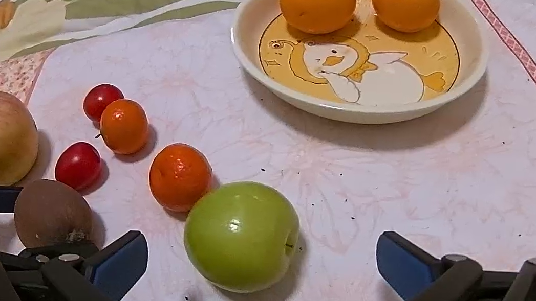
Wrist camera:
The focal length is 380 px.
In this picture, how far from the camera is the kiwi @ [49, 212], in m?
0.193 meters.
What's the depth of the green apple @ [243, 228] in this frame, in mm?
162 millimeters.
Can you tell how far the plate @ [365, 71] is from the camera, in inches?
10.7 inches.
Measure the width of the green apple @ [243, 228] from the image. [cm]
5.2 centimeters.
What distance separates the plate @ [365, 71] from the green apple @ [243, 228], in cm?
16.5 centimeters.
